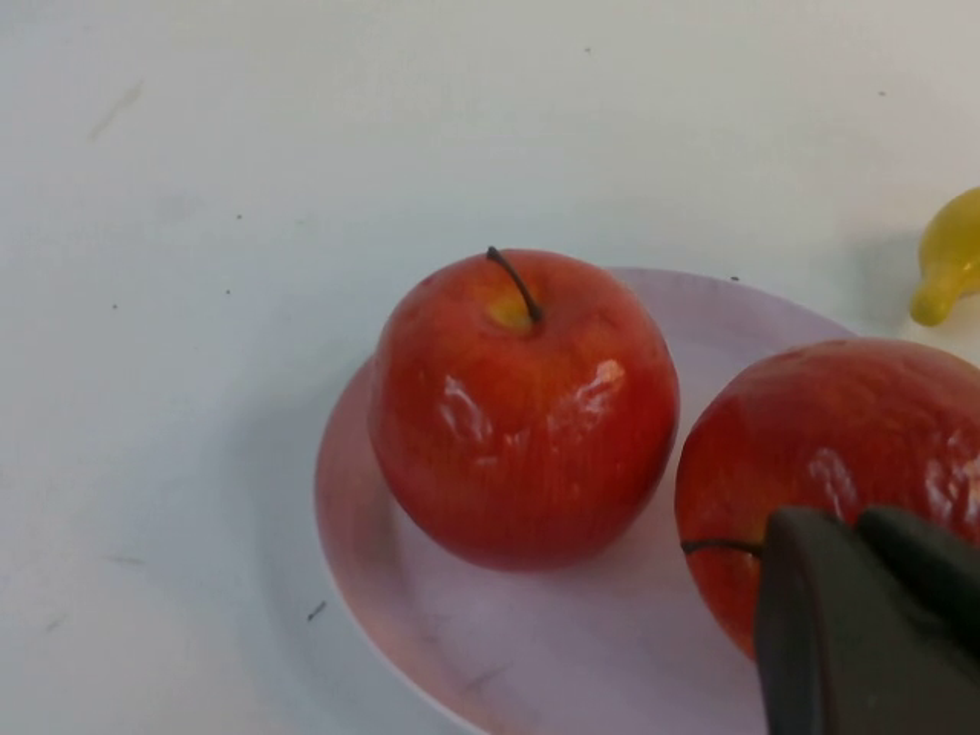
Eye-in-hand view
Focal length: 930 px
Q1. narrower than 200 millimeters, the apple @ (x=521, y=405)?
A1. yes

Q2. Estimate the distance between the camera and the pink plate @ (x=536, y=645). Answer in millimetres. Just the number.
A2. 233

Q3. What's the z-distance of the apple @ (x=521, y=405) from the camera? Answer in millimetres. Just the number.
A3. 206

